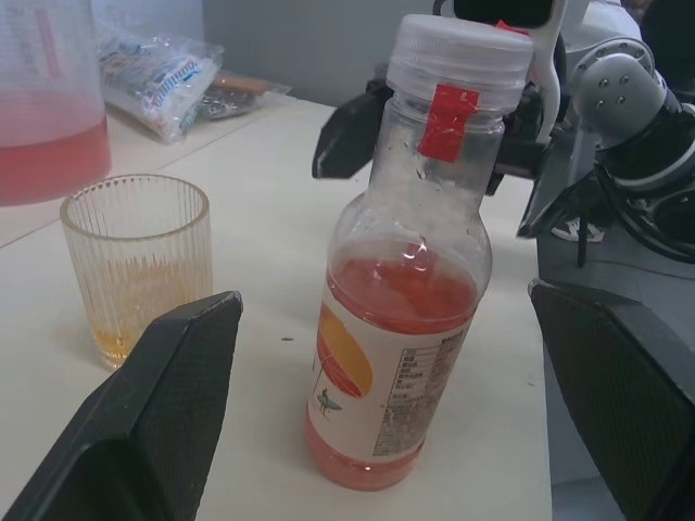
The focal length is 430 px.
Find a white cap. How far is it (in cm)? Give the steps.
Position in the image: (476, 56)
Endpoints: (394, 49), (527, 75)
Size in the image = sqrt((527 - 394)^2 + (75 - 49)^2) = 136 px
Real size ≈ 4.0 cm
Depth = focal length * real size / size in the image = 430 * 4.0 / 136 = 12.6 cm
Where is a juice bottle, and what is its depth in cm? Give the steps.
Position in the image: (408, 270)
Endpoints: (332, 240), (490, 270)
Size in the image = sqrt((490 - 332)^2 + (270 - 240)^2) = 161 px
Real size ≈ 6.0 cm
Depth = focal length * real size / size in the image = 430 * 6.0 / 161 = 16.0 cm
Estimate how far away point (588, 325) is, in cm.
7.7
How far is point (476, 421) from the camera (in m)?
0.24
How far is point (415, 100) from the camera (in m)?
0.13
